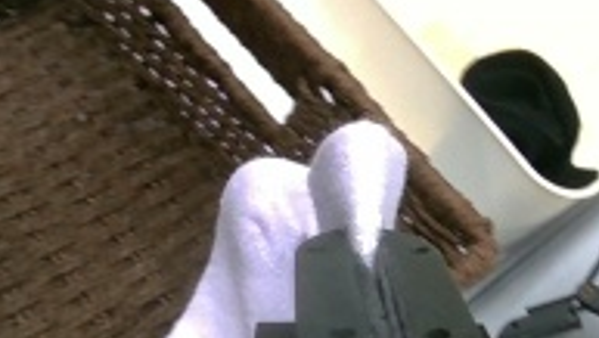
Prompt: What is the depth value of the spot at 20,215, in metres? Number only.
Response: 0.298

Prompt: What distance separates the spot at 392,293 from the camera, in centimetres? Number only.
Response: 9.1

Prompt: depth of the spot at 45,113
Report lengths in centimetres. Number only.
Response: 33.0

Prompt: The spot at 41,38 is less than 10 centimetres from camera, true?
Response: no

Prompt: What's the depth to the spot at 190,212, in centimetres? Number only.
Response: 32.2

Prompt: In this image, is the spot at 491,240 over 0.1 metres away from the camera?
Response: yes

